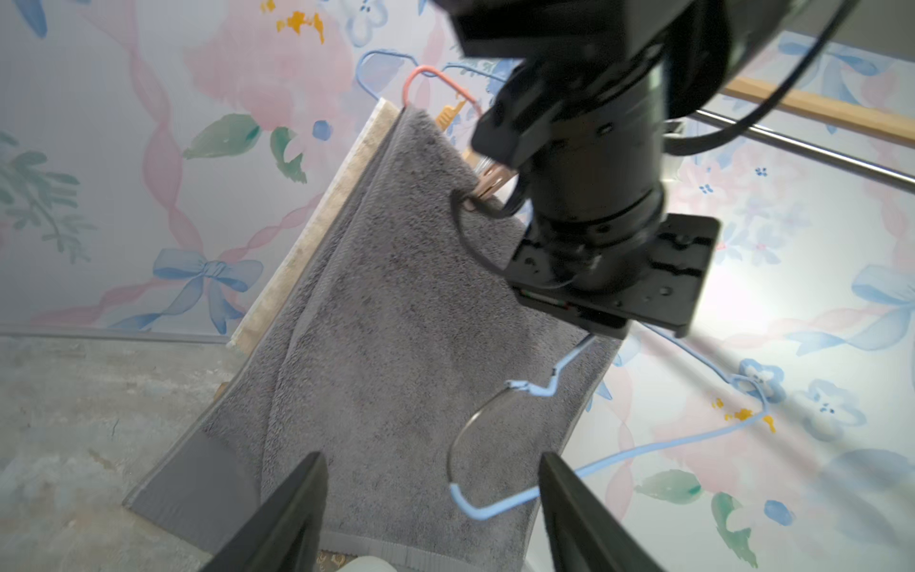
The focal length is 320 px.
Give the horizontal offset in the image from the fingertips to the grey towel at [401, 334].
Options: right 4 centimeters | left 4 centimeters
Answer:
left 4 centimeters
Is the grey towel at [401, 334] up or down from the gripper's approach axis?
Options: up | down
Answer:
down
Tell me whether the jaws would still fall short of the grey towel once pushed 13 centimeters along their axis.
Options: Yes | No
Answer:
Yes
